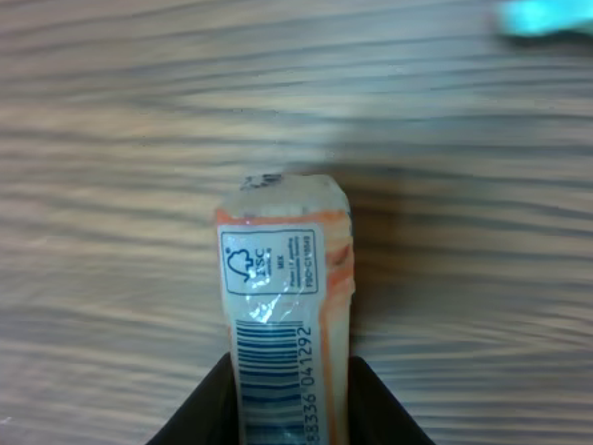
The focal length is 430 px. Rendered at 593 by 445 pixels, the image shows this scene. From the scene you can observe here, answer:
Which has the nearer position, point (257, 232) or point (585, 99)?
point (257, 232)

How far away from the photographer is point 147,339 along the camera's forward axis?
14.7cm

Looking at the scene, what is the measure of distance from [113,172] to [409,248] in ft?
0.319

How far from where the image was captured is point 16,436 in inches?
6.36

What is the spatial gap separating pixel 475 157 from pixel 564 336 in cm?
5.8

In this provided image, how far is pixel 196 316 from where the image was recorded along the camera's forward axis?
143 mm

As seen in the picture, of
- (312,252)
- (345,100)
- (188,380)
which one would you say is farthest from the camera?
(188,380)

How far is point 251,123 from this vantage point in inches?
5.18

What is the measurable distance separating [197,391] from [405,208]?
7.9cm

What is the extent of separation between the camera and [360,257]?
131 mm

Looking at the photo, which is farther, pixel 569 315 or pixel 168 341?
pixel 168 341

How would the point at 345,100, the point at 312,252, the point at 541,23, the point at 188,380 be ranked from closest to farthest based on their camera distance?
the point at 312,252 < the point at 541,23 < the point at 345,100 < the point at 188,380

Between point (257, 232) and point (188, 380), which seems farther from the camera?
point (188, 380)

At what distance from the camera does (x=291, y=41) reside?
12.6 centimetres

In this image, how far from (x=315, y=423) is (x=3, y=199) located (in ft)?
0.441

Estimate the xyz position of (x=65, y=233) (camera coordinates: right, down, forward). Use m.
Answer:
(-0.078, 0.004, 0.147)

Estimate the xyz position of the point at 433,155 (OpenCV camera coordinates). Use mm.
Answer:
(40, -19, 124)

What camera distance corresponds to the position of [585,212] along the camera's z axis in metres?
0.119

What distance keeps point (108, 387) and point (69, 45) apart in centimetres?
11.6

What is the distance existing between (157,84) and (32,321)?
9.5 centimetres

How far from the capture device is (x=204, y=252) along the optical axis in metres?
0.139

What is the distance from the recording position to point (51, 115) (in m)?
0.142

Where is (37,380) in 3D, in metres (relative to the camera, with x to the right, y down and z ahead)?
(-0.094, 0.057, 0.157)
